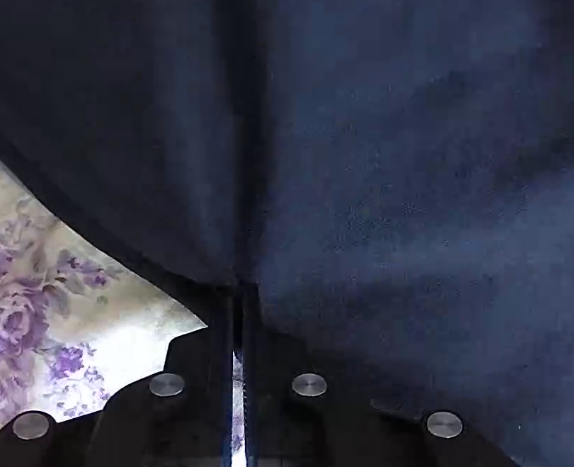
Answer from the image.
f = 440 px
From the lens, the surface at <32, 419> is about 2.5 inches away.
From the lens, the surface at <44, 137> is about 4.8 inches away.
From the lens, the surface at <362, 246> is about 4.6 inches away.
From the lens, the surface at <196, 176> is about 4.6 inches away.
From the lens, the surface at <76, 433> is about 2.7 inches away.
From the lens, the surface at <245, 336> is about 3.8 inches away.
